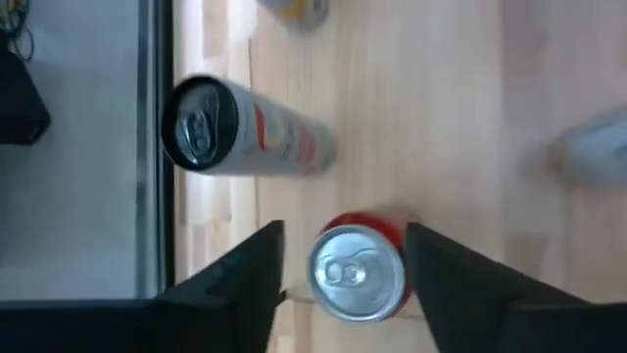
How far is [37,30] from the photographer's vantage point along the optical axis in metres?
2.063

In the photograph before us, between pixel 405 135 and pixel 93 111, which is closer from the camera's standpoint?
pixel 405 135

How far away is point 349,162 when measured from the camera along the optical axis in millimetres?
305

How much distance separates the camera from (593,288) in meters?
0.267

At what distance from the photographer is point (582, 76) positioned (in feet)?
0.893

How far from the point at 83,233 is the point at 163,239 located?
5.944ft

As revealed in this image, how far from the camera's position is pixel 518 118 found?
29.0 cm

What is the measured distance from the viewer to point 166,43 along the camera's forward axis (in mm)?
445

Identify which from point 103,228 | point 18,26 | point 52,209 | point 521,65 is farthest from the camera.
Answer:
point 18,26

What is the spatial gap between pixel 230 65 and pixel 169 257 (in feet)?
0.893

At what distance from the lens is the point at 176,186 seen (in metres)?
0.443

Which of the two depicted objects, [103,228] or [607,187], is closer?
[607,187]

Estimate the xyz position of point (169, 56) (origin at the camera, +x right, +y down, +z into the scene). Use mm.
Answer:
(-208, -174, 447)

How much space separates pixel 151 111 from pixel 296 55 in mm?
242

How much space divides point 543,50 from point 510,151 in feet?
0.309

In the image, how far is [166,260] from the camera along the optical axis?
1.415 ft

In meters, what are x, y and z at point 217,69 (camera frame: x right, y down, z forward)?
(-0.132, -0.147, 0.421)

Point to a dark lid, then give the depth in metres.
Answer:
(201,126), 0.177 metres
